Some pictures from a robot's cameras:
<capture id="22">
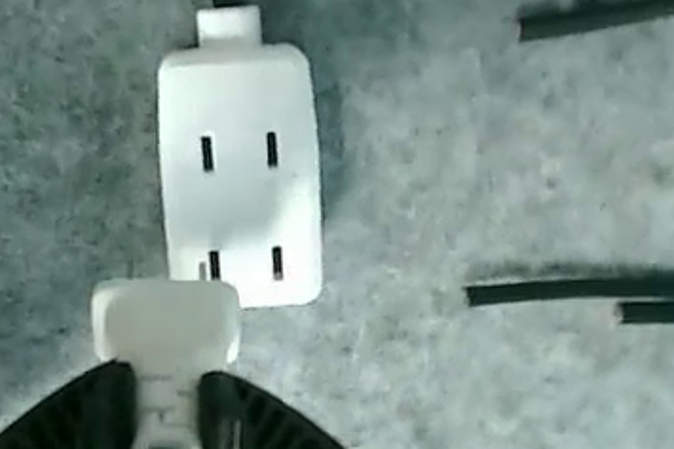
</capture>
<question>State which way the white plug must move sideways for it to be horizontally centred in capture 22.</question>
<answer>Right</answer>
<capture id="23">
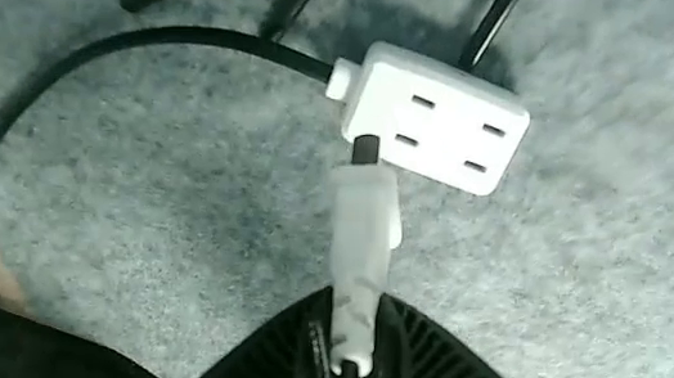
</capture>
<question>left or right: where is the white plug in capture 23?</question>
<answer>Right</answer>
